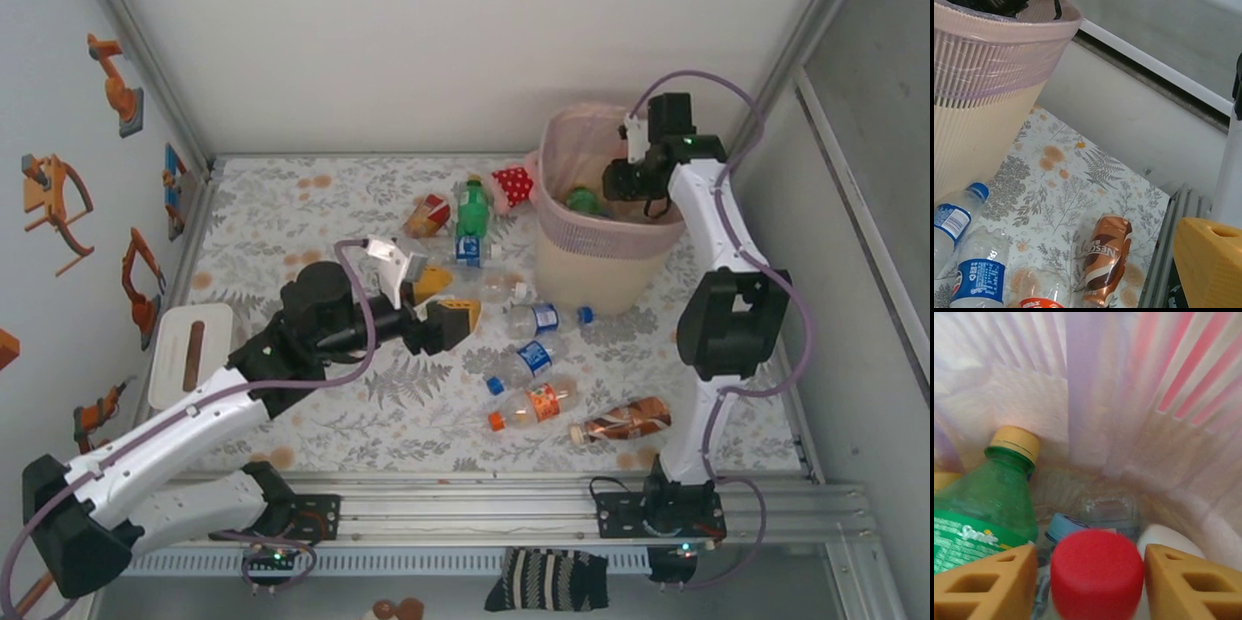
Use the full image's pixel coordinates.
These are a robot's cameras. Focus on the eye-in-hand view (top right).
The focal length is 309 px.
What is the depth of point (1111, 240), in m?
0.442
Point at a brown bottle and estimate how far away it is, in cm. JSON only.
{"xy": [1104, 256], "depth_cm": 42.4}
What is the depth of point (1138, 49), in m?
0.716
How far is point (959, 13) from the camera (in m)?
0.249
